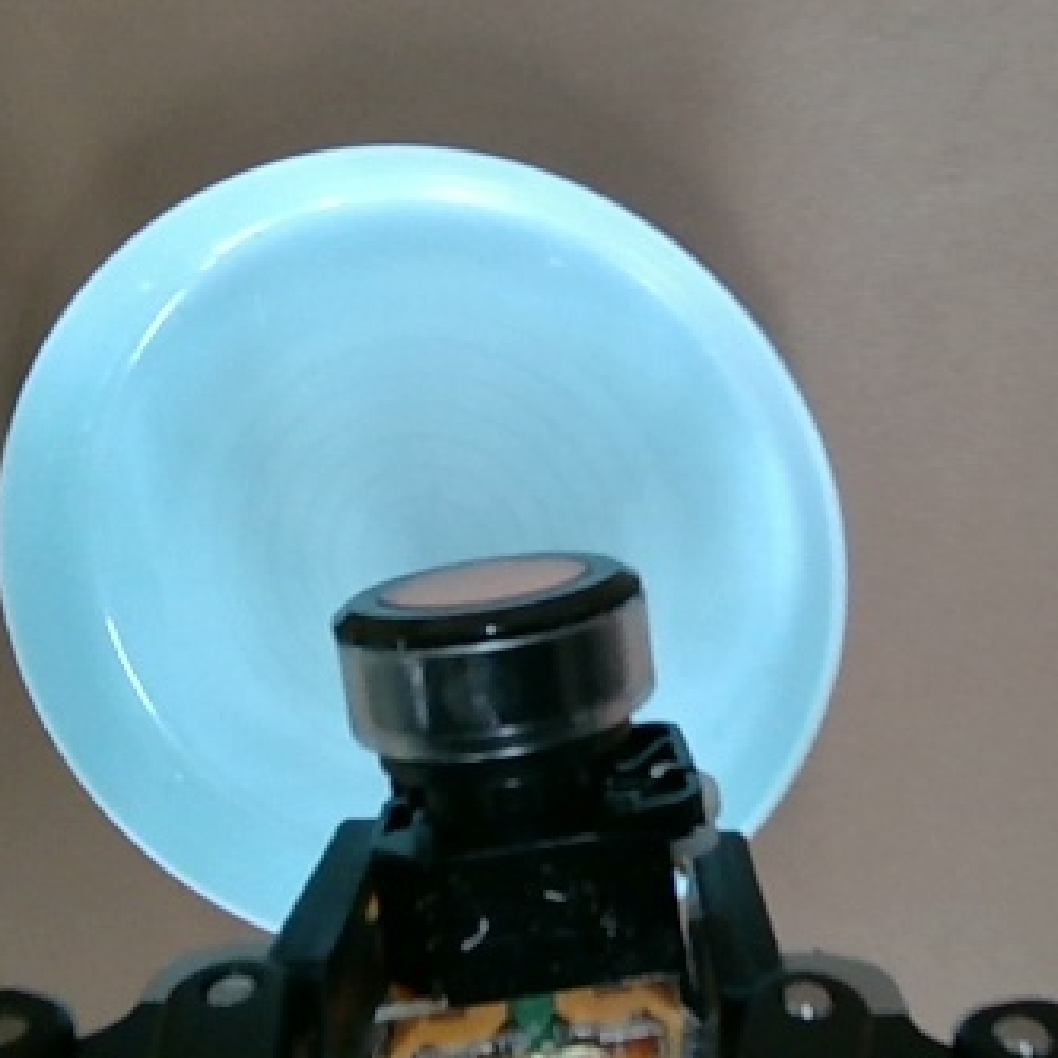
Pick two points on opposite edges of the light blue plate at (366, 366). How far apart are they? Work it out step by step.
Actual span ≈ 18.1 cm
Edge pixels: (5, 597), (815, 435)
Apparent span = √((815 − 5)² + (597 − 435)²) = 826 px
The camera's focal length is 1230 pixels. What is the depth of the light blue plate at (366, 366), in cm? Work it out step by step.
Depth = focal length × actual span ÷ apparent span = 1230 × 18.1 ÷ 826 = 27.0 cm
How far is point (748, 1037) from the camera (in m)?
0.110
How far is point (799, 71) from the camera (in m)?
0.253
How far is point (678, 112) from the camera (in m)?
0.256
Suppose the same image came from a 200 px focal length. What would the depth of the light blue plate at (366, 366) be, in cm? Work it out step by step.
Depth = focal length × actual span ÷ apparent span = 200 × 18.1 ÷ 826 = 4.4 cm
